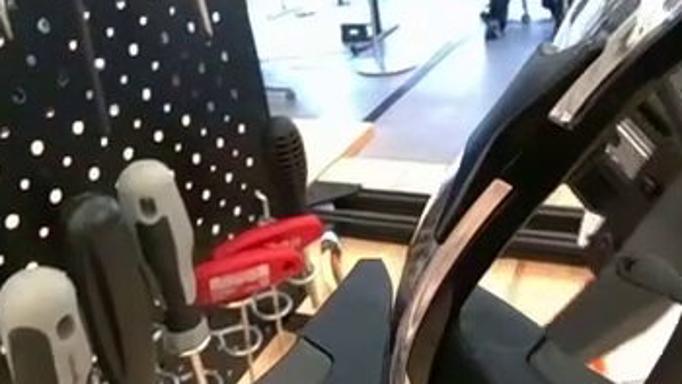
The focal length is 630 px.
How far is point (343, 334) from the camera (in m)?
0.075
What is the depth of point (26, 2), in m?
0.282
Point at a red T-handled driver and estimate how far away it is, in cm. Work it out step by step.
Pixel: (293, 232)
Edges: (233, 239), (324, 230)
Size in pixels = sqrt((324 - 233)^2 + (239 - 230)^2) = 91 px
Physical size: about 5.8 cm
Depth = focal length * physical size / size in pixels = 630 * 5.8 / 91 = 40.2 cm
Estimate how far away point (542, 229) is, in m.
0.592
